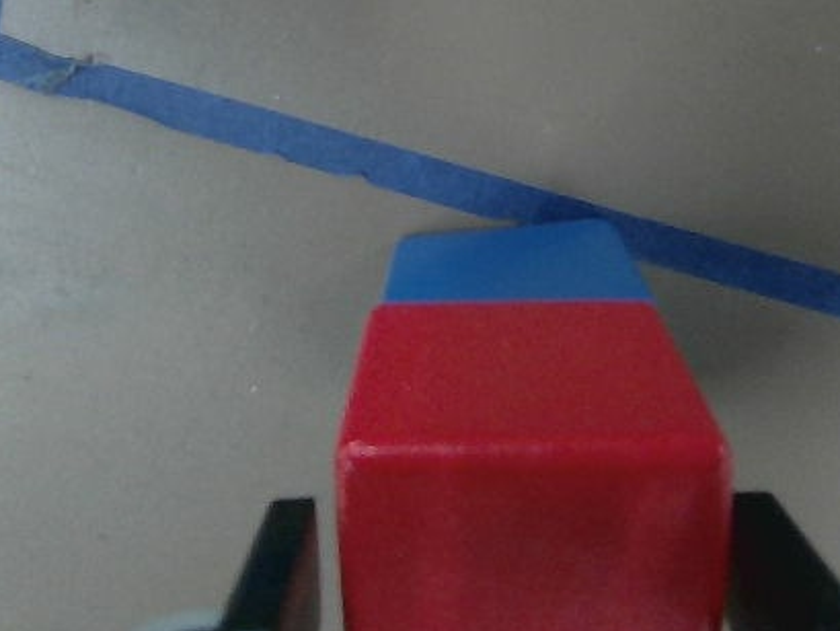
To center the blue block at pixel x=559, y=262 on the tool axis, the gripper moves 0.9 centimetres to the right and 4.3 centimetres up.
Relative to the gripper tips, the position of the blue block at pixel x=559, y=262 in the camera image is higher.
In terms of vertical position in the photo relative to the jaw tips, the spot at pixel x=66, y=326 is further up.
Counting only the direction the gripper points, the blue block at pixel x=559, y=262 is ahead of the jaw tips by 2.9 centimetres.
